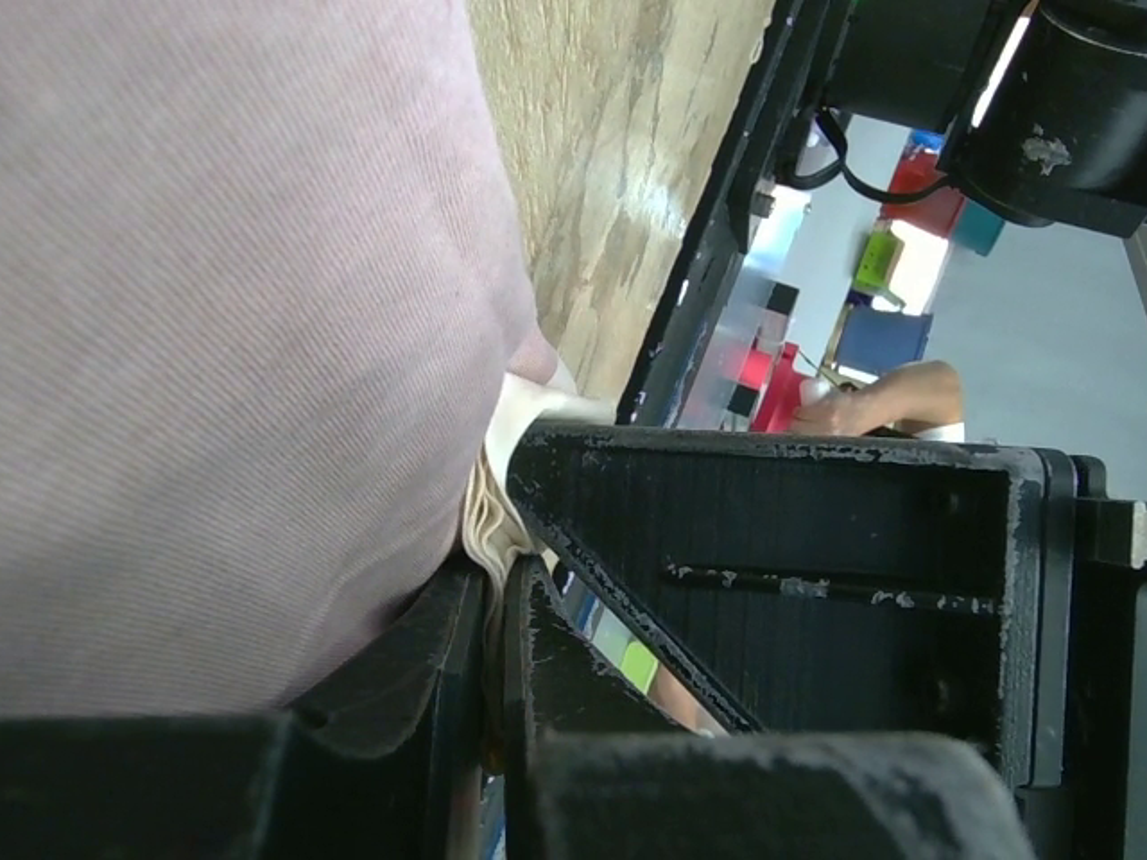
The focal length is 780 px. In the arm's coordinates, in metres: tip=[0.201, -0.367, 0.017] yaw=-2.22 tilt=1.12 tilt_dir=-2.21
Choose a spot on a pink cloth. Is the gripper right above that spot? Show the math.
Pink cloth: at (151, 300)
Where the gripper would land: (500, 561)
Gap right in the picture ~ -0.041 m
Gap up in the picture ~ 0.089 m
Picture right, in the arm's axes = (cos(yaw), sin(yaw)) = (cos(-2.22), sin(-2.22)) = (-0.605, -0.797)
Picture up, in the arm's axes = (-sin(yaw), cos(yaw)) = (0.797, -0.605)
Move = gap right * picture right + gap up * picture up = -0.041 * (-0.605, -0.797) + 0.089 * (0.797, -0.605) = (0.096, -0.021) m
New position = tip + move = (0.201, -0.367) + (0.096, -0.021) = (0.297, -0.388) m
Length of the move = sqrt(0.096**2 + (-0.021)**2) = 0.098 m
Lined up (within 0.02 m)? 0.098 >= 0.02, so no
